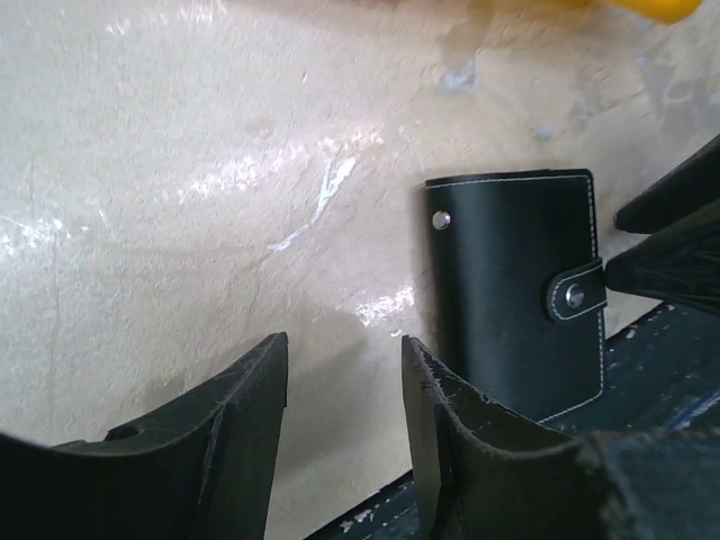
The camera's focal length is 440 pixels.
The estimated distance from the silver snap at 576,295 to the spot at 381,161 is 4 inches.
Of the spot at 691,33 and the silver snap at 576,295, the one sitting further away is the spot at 691,33.
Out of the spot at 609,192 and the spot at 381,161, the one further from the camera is the spot at 609,192.
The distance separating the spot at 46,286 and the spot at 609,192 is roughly 9 inches.
